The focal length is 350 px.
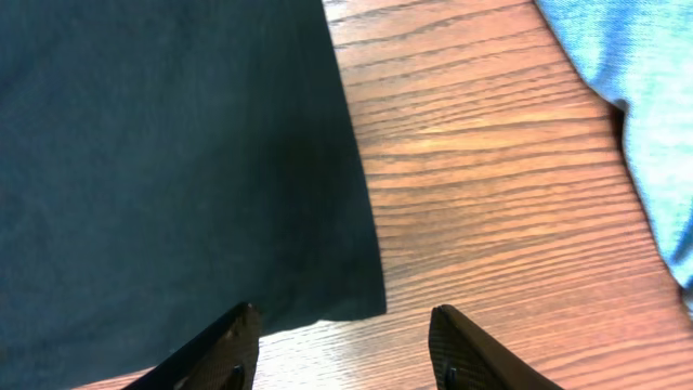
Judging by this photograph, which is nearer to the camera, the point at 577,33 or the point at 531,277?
the point at 577,33

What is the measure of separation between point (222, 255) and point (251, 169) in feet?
0.162

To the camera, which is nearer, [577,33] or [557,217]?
[577,33]

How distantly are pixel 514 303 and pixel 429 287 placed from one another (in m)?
0.058

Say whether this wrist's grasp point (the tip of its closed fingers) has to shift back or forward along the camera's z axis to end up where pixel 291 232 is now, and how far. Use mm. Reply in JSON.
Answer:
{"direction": "forward", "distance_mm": 91}

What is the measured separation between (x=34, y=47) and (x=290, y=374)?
0.209m

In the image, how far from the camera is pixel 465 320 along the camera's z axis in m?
0.081

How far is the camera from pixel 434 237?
19.6cm

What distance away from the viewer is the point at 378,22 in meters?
0.161

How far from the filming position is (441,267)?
7.96 inches

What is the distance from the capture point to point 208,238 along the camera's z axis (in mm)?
182

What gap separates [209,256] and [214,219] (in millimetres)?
21

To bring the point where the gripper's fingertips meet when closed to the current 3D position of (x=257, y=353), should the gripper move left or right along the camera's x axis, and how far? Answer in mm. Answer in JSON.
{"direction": "left", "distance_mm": 24}

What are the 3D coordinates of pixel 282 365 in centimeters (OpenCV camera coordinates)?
(-3.7, 10.3, 21.0)

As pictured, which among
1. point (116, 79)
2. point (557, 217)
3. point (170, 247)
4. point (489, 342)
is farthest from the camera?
point (557, 217)

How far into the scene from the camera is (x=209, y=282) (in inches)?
7.44

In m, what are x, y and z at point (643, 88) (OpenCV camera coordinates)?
(0.141, -0.050, 0.164)

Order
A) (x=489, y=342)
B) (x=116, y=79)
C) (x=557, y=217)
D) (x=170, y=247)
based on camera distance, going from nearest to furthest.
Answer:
(x=489, y=342) → (x=116, y=79) → (x=170, y=247) → (x=557, y=217)

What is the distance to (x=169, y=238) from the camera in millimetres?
180

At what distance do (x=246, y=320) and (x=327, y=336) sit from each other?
13.4cm

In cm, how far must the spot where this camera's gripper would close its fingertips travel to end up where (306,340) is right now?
12.5

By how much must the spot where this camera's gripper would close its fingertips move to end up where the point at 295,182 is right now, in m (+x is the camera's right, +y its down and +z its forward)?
(-0.024, -0.040, 0.084)

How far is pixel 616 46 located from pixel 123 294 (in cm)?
27.2

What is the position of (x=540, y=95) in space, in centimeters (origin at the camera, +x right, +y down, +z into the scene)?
(10.2, -5.0, 18.0)

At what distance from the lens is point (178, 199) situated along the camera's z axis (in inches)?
6.86

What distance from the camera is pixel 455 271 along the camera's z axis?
0.204 m

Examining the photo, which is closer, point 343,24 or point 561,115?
point 343,24
